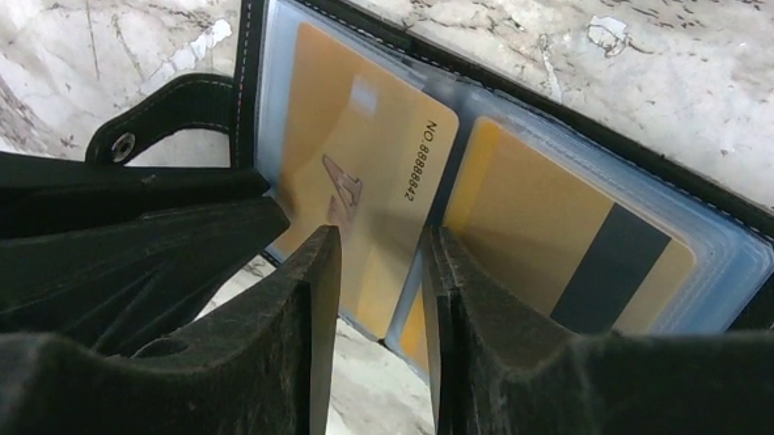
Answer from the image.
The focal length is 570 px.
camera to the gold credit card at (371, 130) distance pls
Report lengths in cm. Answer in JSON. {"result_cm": 15.1}
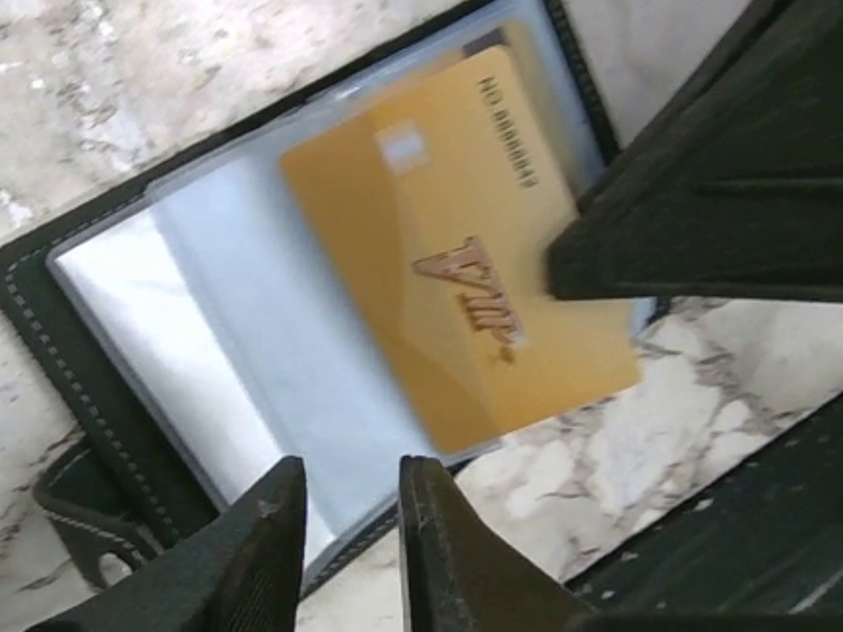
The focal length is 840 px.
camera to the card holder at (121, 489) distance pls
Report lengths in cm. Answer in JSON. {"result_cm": 17.9}
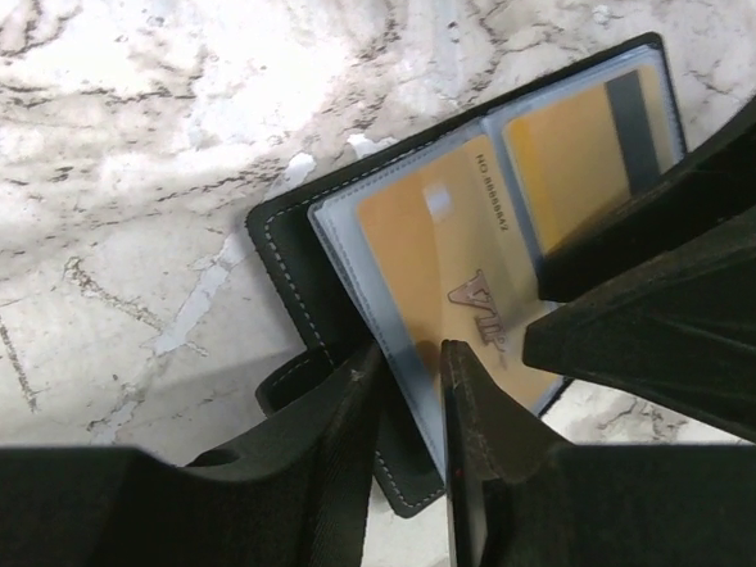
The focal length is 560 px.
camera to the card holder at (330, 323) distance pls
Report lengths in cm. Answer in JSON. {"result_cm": 14.8}
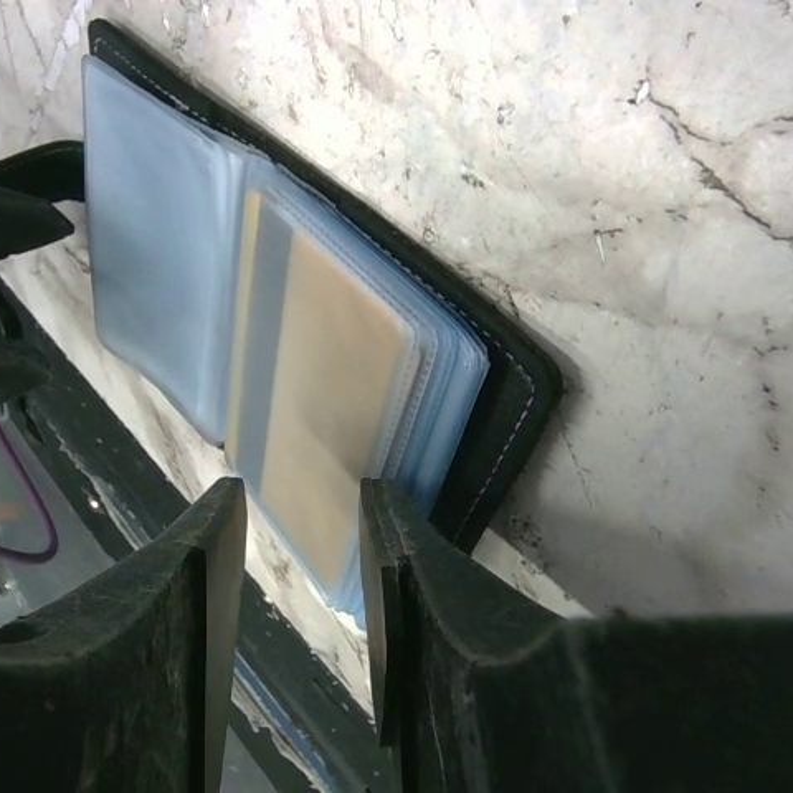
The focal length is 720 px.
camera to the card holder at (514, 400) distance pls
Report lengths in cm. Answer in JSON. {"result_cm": 12.0}
